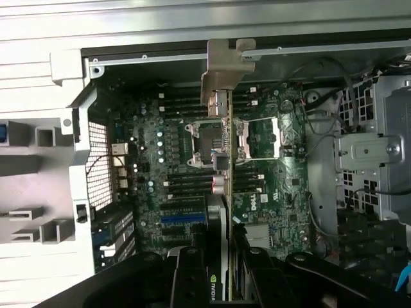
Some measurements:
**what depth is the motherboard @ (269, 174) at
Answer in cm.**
40.7 centimeters.

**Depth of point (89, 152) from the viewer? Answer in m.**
0.267 meters.

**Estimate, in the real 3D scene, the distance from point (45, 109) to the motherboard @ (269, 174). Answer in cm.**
38.7 centimeters.

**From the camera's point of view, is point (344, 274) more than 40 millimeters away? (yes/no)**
Yes.

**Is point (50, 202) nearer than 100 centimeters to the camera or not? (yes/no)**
Yes.

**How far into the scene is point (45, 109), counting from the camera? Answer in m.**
0.420 meters.

